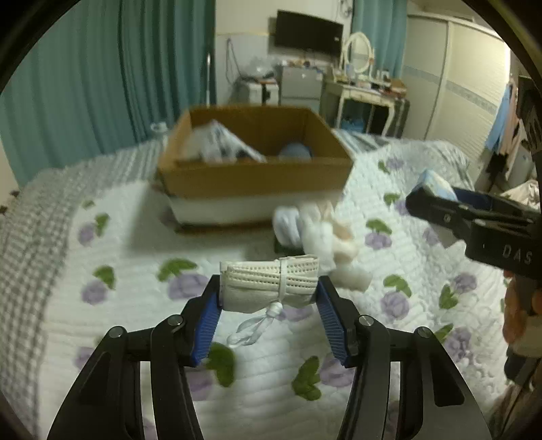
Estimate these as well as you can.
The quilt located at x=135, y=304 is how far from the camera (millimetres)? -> 191
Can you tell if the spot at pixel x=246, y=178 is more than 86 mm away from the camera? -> Yes.
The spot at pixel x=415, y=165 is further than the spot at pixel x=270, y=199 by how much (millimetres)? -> 126
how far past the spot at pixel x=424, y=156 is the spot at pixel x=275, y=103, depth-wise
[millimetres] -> 1177
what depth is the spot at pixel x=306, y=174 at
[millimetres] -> 215
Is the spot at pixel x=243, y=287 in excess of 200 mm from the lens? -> No.
